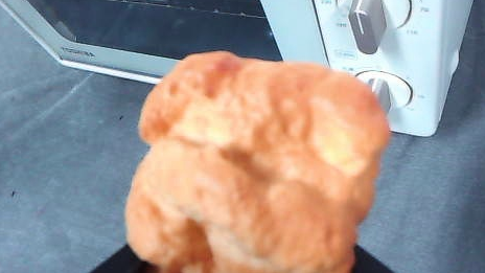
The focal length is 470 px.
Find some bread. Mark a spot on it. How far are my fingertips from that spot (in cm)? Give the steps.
Where the fingertips would meet: at (242, 239), depth ≈ 12.3 cm
Bread: at (251, 191), depth ≈ 8.0 cm
Ahead = object depth − fingertip depth = 8.0 − 12.3 = -4.3 cm
Right of the fingertips ≈ 0.1 cm
Down from the fingertips ≈ -1.8 cm
Total distance = √(ahead² + right² + down²) = √((-4.3)² + 0.1² + (-1.8)²) = 4.7 cm
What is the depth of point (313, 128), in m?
0.086
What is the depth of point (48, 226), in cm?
41.7
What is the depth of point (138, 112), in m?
0.455
